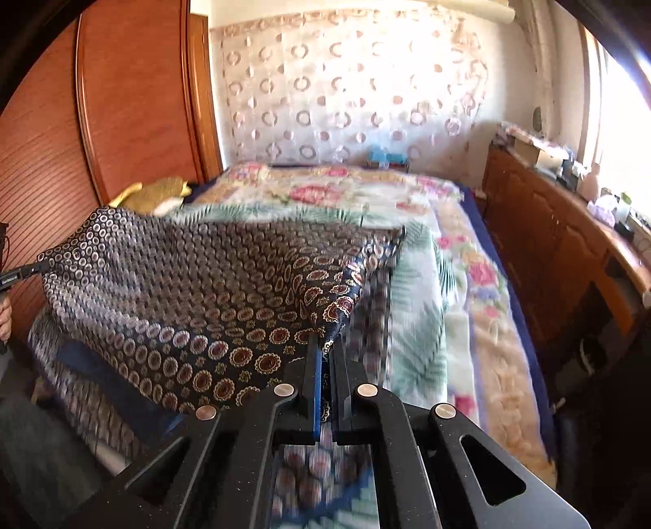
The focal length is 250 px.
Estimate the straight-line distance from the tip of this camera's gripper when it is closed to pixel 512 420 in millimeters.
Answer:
546

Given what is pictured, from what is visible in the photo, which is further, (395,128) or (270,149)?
(270,149)

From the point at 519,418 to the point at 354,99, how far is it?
82.52 inches

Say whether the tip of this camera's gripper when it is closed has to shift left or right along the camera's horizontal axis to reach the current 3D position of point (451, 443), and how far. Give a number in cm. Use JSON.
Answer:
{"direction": "right", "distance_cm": 3.2}

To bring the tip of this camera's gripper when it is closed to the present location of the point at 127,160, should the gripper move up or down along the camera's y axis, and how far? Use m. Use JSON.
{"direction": "up", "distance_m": 0.574}

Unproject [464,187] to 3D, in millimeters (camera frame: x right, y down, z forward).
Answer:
(831, -549, 1269)

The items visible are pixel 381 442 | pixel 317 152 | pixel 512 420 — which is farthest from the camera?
pixel 317 152

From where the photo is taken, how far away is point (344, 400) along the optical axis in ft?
0.241

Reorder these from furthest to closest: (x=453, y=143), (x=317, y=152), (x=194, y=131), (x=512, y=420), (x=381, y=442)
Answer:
(x=317, y=152)
(x=453, y=143)
(x=194, y=131)
(x=512, y=420)
(x=381, y=442)

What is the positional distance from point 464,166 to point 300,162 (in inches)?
54.73

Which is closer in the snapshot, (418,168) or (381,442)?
(381,442)

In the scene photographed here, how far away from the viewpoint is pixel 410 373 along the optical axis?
22.0 cm

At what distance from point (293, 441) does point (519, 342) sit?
70.5cm

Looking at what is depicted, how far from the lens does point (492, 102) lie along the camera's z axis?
4.089 ft

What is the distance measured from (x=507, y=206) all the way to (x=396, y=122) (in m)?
1.032

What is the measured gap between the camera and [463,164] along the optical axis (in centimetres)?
165.4

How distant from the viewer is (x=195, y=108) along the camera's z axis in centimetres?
105.9

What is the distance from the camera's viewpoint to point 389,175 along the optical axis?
1.321 meters

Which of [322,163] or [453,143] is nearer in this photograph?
[453,143]

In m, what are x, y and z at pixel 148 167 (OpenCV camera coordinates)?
(-0.845, -0.545, 0.919)

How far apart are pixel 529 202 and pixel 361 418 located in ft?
5.202

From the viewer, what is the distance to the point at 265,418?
62 mm

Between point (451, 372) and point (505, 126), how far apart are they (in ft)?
5.863

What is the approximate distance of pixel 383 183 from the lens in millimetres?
1234

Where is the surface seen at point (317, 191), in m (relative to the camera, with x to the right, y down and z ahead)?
(-0.030, -0.436, 1.190)

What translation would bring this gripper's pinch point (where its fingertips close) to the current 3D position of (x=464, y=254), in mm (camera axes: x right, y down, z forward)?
(494, -126, 663)

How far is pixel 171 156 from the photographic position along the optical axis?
3.418ft
